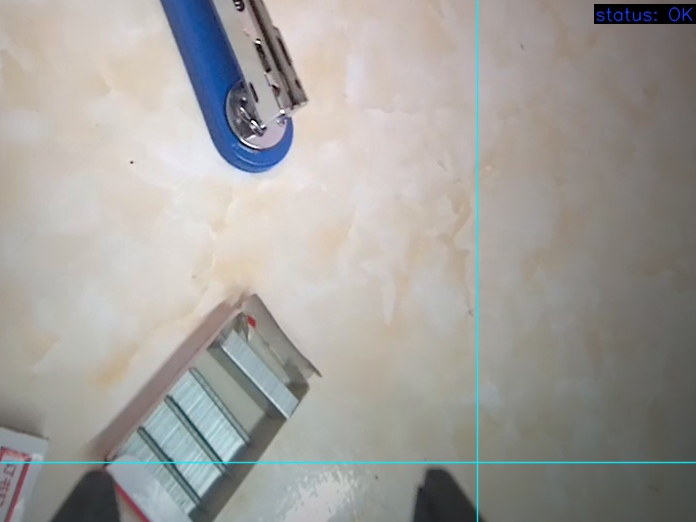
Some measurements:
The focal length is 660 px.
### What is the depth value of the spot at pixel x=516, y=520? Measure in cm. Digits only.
32.3

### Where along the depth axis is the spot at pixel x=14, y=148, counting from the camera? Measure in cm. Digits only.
21.3

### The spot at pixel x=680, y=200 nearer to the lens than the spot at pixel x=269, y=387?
no

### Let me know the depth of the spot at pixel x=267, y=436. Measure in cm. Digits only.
25.6

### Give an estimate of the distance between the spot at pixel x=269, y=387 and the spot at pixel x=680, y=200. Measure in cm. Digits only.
31.8

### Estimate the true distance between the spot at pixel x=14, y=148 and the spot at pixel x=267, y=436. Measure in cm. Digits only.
13.4

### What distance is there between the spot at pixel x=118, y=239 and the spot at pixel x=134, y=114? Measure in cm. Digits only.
4.6

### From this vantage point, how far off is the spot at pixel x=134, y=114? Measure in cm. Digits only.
24.0

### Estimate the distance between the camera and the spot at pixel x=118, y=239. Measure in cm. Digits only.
23.2

